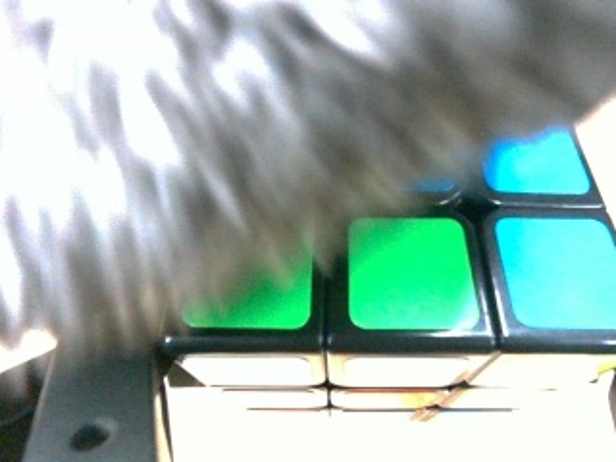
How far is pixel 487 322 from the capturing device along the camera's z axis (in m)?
0.061

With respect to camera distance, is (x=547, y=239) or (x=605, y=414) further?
(x=605, y=414)

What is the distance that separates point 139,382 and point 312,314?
0.026 m

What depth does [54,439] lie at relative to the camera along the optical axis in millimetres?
53

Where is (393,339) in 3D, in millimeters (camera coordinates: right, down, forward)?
(13, 16, 61)

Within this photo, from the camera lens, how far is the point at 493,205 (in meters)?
0.069

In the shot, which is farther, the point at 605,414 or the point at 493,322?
the point at 605,414

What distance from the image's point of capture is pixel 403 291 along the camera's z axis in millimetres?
64

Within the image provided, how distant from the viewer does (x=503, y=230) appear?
0.067 metres

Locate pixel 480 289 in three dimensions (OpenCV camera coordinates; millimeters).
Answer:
(27, 9, 63)

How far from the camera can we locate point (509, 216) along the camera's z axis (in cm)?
6.8

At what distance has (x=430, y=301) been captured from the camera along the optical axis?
63 mm

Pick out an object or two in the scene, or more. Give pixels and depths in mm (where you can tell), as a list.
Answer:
- grey fuzzy cloth (224, 145)
- cube (416, 280): 65 mm

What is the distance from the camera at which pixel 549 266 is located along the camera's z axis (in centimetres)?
6.3

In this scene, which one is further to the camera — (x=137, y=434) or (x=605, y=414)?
(x=605, y=414)

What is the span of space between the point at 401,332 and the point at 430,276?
0.033 ft
